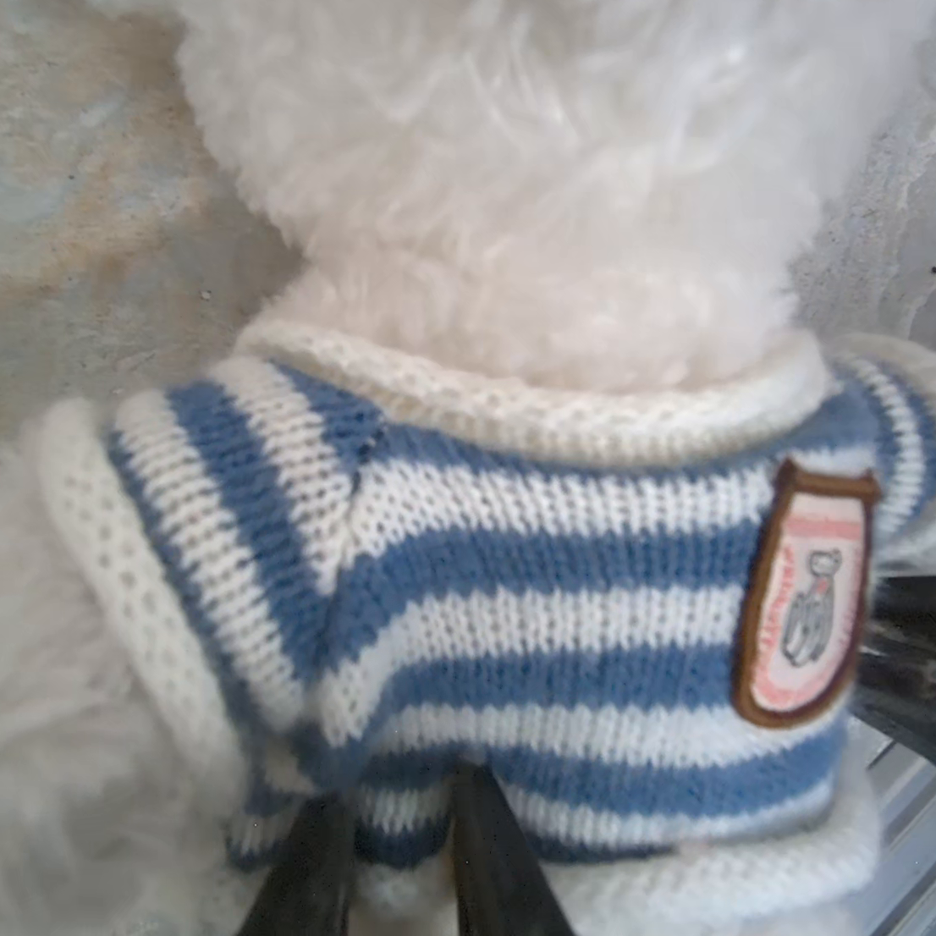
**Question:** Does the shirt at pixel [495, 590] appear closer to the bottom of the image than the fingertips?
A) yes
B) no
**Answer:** B) no

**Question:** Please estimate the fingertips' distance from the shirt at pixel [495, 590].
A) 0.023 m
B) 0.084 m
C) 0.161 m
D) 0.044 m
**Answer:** D) 0.044 m

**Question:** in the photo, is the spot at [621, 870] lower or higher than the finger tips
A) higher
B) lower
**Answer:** B) lower

